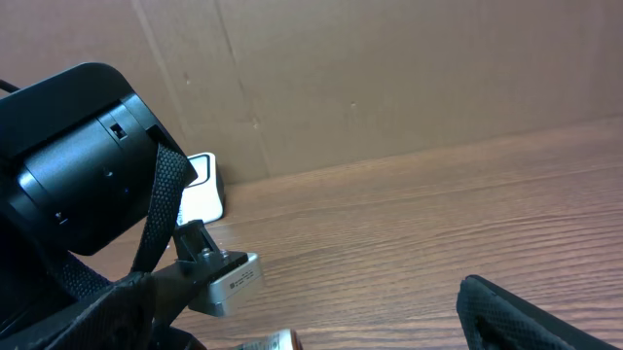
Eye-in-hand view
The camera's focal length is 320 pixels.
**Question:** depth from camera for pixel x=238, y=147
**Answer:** The camera's distance to pixel x=238, y=147 comes out to 637 millimetres.

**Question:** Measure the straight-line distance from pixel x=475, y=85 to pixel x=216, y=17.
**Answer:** Pixel x=475, y=85 and pixel x=216, y=17 sit about 461 millimetres from each other.

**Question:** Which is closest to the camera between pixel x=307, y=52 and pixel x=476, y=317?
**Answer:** When pixel x=307, y=52 and pixel x=476, y=317 are compared by distance to the camera, the closer is pixel x=476, y=317.

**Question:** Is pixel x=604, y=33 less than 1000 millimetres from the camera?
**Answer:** Yes

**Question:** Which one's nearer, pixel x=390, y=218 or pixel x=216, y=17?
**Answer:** The nearer to the camera, of pixel x=390, y=218 and pixel x=216, y=17, is pixel x=390, y=218.

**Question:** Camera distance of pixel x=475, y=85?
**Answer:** The depth of pixel x=475, y=85 is 547 millimetres.

